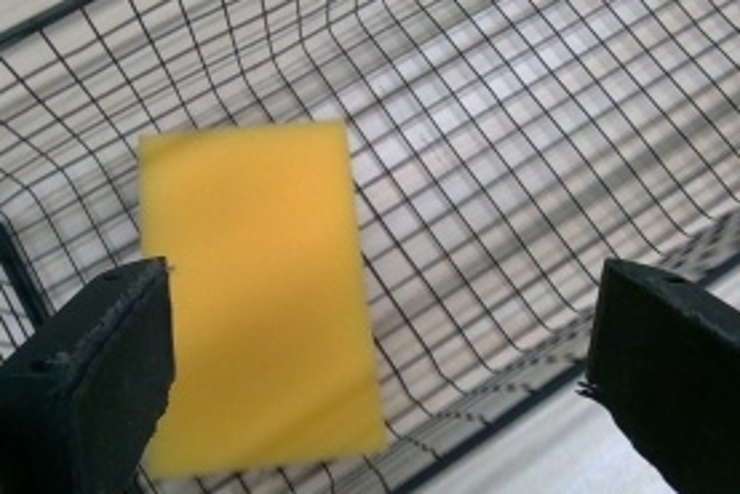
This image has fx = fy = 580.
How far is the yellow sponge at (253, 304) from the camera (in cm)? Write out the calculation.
True size ~ 10.4 cm
Edge pixels: (238, 130), (268, 465)
Size in the image = sqrt((268 - 238)**2 + (465 - 130)**2) = 336 px
Depth = focal length * true size / size in the image = 580 * 10.4 / 336 = 18.0 cm
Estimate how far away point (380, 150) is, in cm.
22.3
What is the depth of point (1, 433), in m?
0.064
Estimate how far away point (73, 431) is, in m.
0.064
